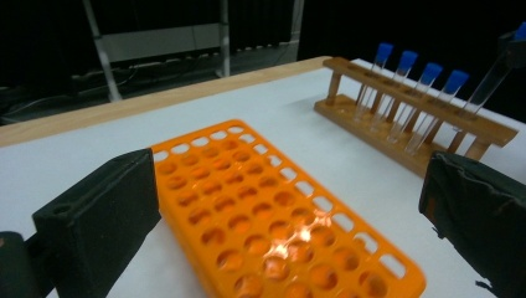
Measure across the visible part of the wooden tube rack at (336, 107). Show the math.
True size ~ 8.6 cm
Opposite edges: (394, 158), (421, 94)
Size in the image = sqrt((421 - 394)**2 + (158 - 94)**2) = 69 px
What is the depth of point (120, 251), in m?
0.07
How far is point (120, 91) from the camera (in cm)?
177.2
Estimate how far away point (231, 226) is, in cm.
20.9
